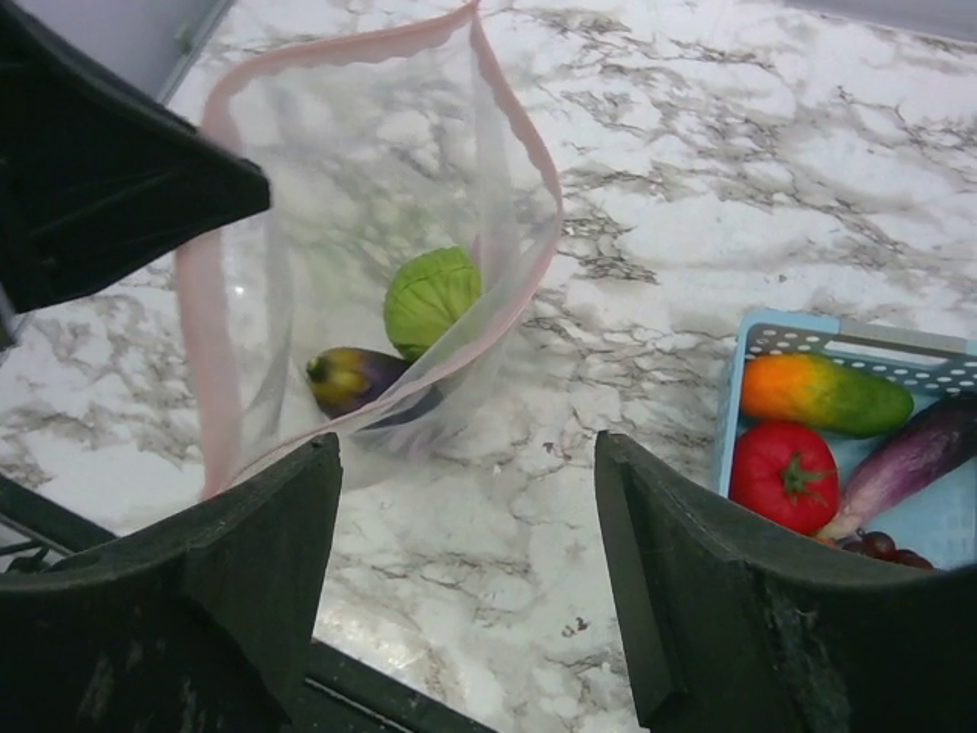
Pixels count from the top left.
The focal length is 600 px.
> Seen in this image, does the gripper lie right or left of the light-blue basket at [935, 523]?
left
> Would the fingertips stop short of the purple eggplant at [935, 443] with the gripper advancing 30 cm?
no
> If a person nudged the purple eggplant into line with the gripper, toward which side of the image would they nudge it?
left
> i'm wondering: would 20 cm forward leave the fingertips short of the light-blue basket at [935, 523]?
no
